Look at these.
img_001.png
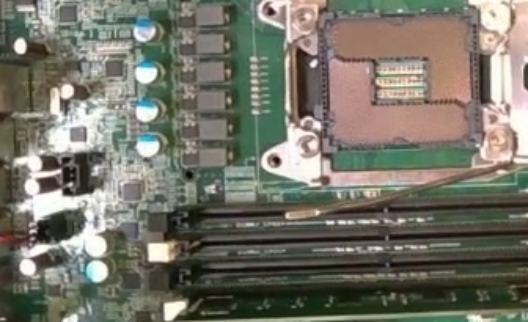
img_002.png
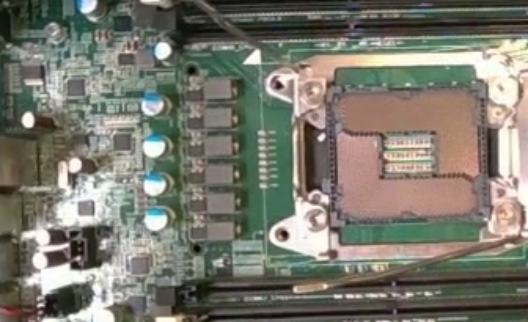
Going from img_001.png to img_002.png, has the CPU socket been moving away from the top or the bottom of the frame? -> the top
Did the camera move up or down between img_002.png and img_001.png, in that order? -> down
